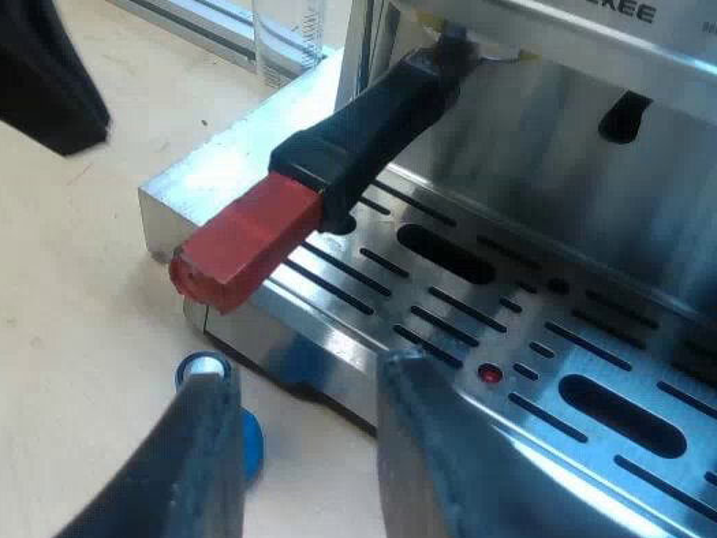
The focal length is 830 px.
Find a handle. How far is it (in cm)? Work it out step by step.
Position in the image: (362, 149)
Edge pixels: (292, 134), (358, 200)
Size in pixels = √((358 - 292)² + (200 - 134)²) = 93 px
Actual size ≈ 3.0 cm
Distance from the camera = focal length × actual size / size in pixels = 830 × 3.0 / 93 = 26.8 cm
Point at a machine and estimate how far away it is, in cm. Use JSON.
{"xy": [553, 163], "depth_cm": 40.8}
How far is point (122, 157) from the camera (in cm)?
56.4
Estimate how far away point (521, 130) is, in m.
0.410
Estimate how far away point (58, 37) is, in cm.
29.4
